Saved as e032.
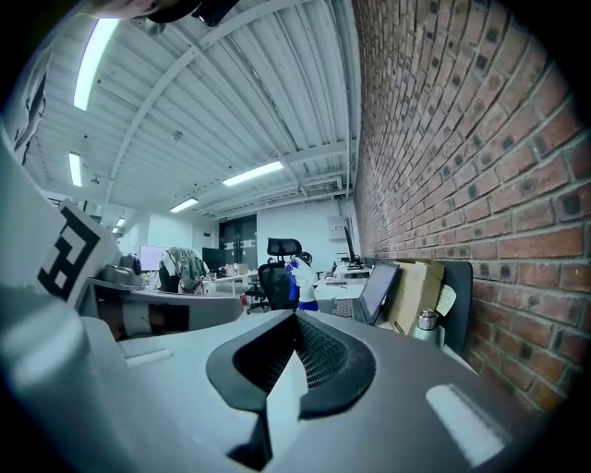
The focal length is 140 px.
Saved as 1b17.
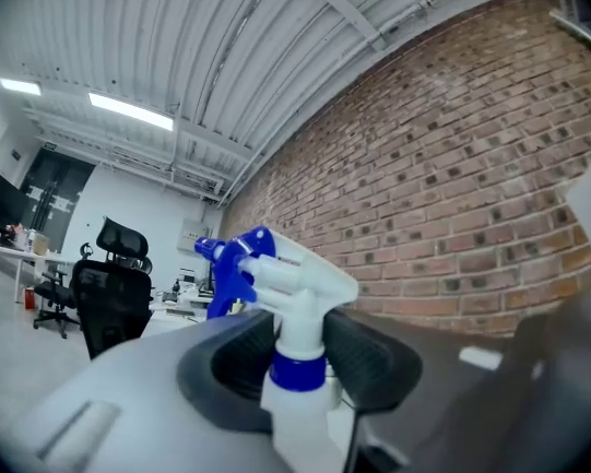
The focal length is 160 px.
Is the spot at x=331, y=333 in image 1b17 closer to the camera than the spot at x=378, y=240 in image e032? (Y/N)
Y
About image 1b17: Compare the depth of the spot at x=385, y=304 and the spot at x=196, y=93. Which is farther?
spot at x=196, y=93
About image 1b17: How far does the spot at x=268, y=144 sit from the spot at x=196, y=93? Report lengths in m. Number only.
1.06
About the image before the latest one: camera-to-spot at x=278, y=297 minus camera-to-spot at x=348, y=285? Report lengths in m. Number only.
-0.25
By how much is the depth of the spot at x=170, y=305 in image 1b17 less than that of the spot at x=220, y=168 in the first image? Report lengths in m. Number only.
1.30
